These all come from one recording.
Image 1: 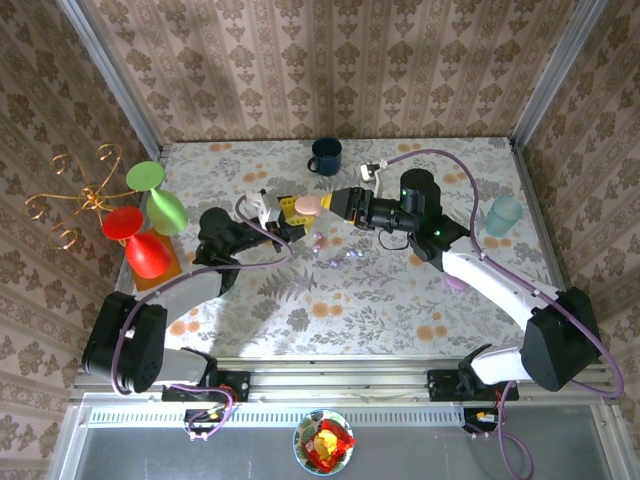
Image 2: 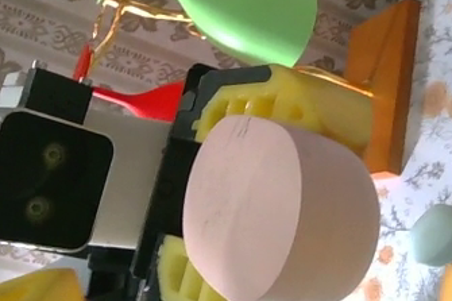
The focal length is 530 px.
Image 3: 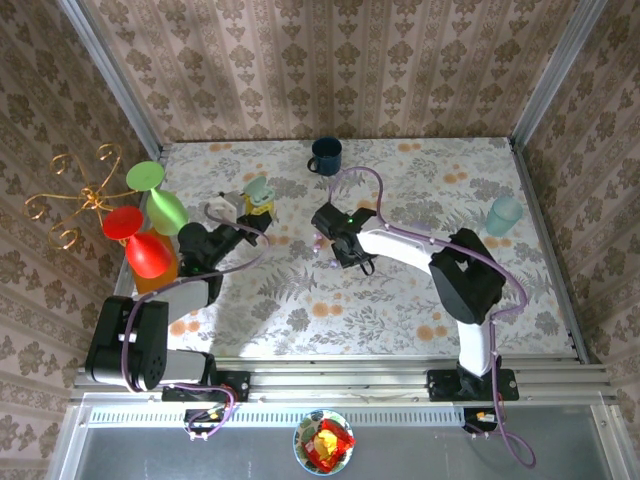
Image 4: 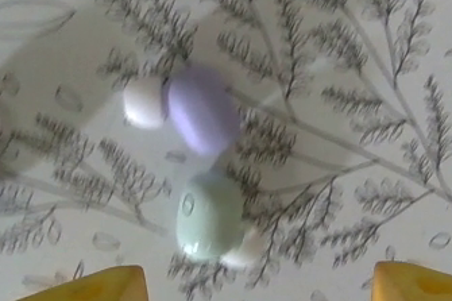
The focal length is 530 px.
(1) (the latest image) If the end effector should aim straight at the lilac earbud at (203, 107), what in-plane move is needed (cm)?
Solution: left: 1.3 and up: 1.8
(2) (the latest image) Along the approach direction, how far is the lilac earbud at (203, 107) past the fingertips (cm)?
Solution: 3.7
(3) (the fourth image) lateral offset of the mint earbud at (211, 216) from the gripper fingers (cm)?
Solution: left: 1.2
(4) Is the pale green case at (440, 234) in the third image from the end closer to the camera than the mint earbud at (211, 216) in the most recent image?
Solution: No
